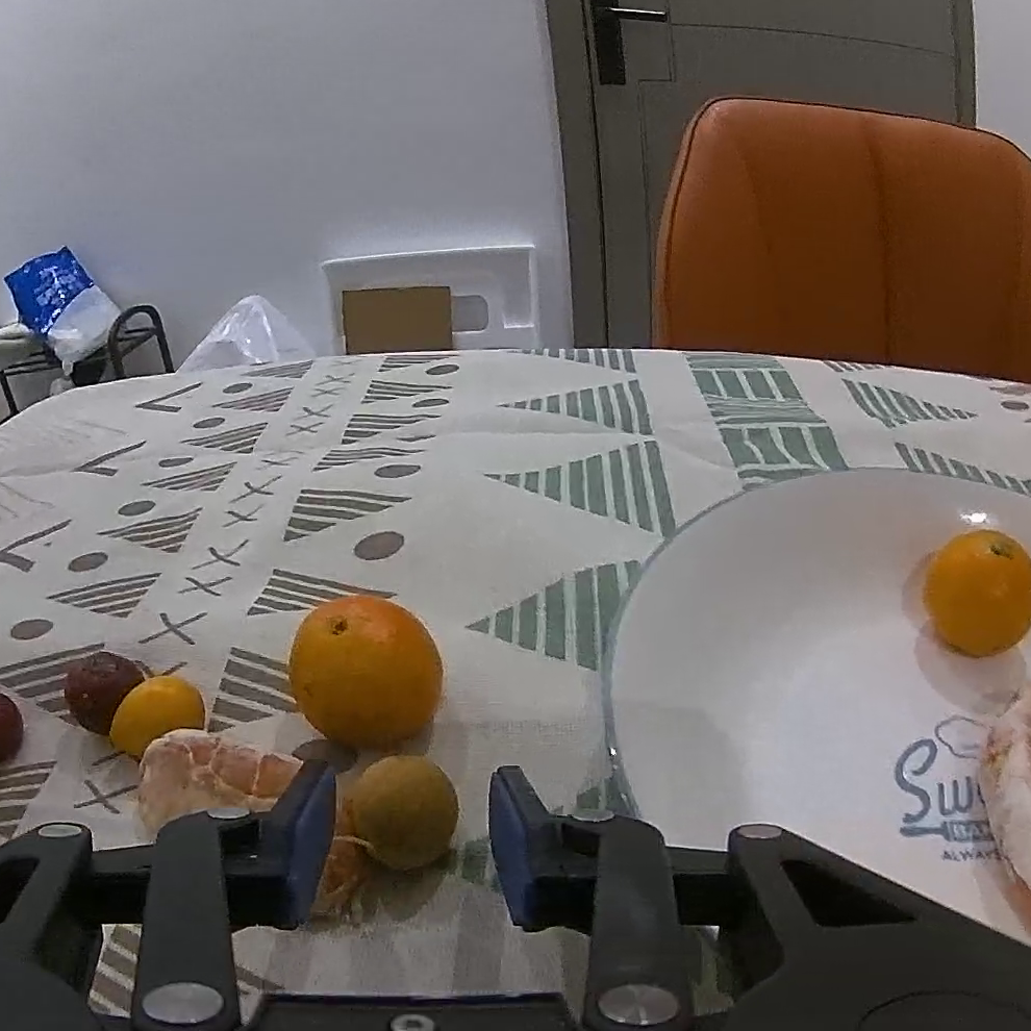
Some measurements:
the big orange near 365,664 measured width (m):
0.04
